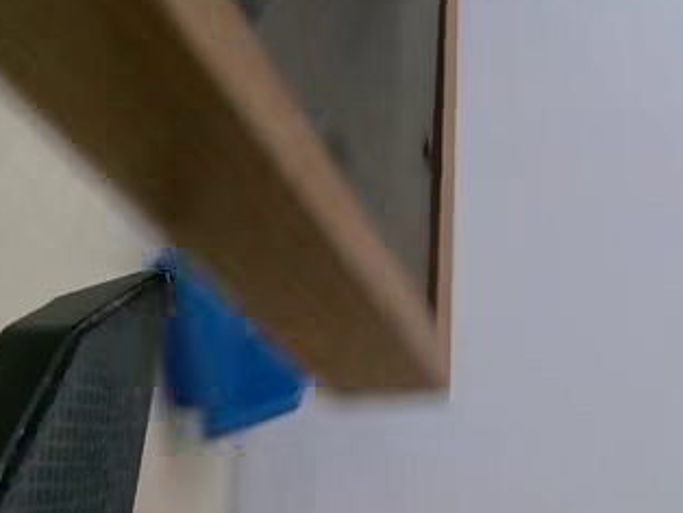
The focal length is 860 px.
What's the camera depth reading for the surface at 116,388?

8.5 cm

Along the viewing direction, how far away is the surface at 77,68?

8.4 cm

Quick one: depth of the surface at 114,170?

9.7 cm

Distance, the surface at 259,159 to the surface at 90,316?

2.5 cm

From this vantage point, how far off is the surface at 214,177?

9.6 cm

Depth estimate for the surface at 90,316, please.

8.1 cm

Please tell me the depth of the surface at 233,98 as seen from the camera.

8.6 cm

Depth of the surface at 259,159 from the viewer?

9.3 cm

